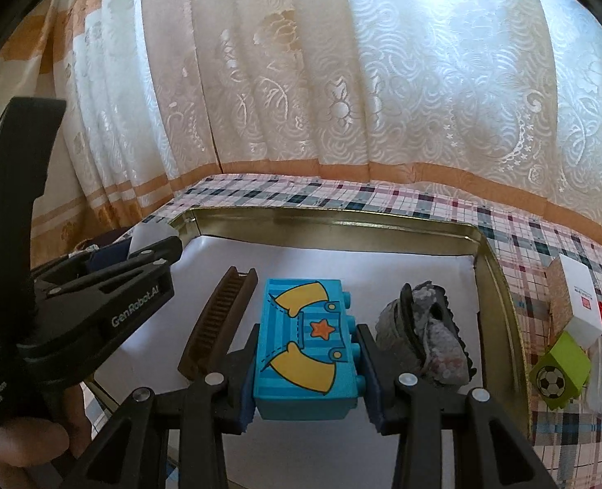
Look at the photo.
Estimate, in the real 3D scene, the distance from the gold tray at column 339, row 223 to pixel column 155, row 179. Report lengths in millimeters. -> Approximately 586mm.
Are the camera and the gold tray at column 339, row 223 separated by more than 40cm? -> No.
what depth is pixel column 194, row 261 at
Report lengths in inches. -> Approximately 9.5in.
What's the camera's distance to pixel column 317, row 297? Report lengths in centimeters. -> Approximately 11.6cm.
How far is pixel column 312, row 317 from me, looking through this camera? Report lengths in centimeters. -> Approximately 10.6cm.
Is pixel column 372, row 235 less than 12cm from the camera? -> No.
